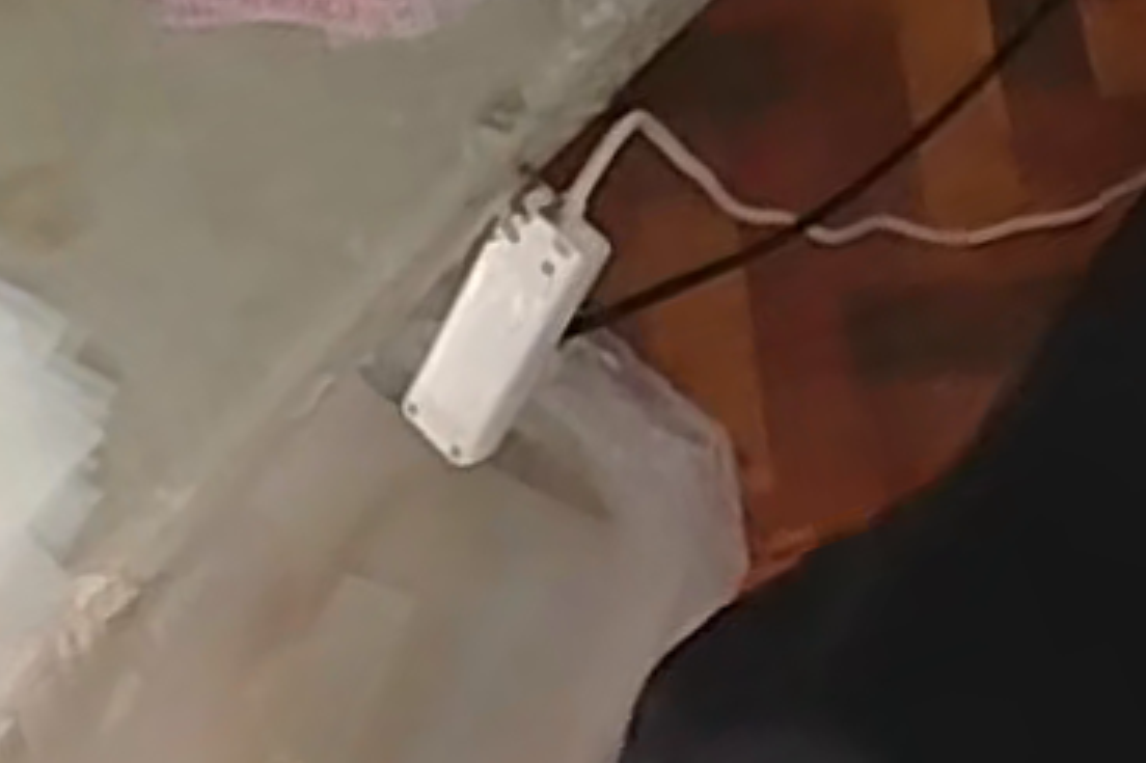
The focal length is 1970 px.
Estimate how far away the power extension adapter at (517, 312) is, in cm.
79.8
